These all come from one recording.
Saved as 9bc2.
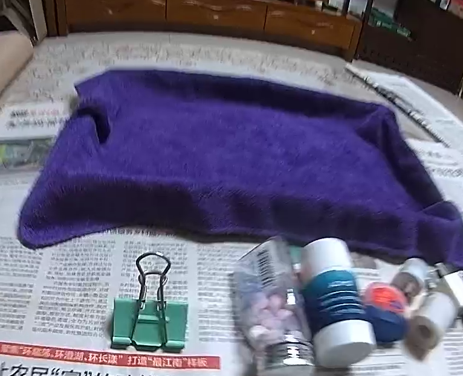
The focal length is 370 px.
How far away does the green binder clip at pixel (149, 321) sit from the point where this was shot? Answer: Looks like 7 inches.
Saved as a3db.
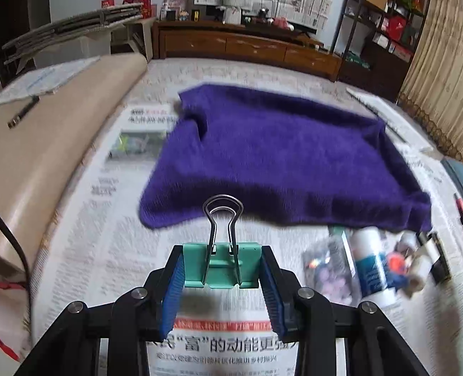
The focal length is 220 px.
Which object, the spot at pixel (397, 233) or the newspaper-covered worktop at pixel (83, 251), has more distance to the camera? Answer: the spot at pixel (397, 233)
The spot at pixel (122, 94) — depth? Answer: That's 13 inches.
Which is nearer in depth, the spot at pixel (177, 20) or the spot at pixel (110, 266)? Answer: The spot at pixel (110, 266).
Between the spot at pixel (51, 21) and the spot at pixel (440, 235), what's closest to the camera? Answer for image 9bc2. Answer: Should be the spot at pixel (440, 235).
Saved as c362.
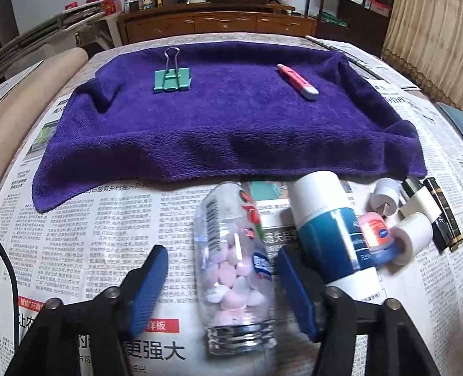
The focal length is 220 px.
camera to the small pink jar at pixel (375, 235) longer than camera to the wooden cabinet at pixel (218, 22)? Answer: No.
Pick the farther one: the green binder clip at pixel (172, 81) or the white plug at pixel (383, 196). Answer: That would be the green binder clip.
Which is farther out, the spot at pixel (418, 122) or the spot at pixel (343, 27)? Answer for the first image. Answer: I'd go with the spot at pixel (343, 27).
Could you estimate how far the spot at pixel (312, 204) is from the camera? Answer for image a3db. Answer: The spot at pixel (312, 204) sits about 7 inches away.
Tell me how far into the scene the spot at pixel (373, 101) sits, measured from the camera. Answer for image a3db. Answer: 21 inches or so.
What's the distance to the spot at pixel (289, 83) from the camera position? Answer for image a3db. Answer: Maybe 18 inches.
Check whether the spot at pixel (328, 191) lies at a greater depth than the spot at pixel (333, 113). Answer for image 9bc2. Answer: No.
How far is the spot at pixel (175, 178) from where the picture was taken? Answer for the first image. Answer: Roughly 10 inches from the viewpoint.
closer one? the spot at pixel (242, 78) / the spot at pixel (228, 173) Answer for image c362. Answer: I'd say the spot at pixel (228, 173).
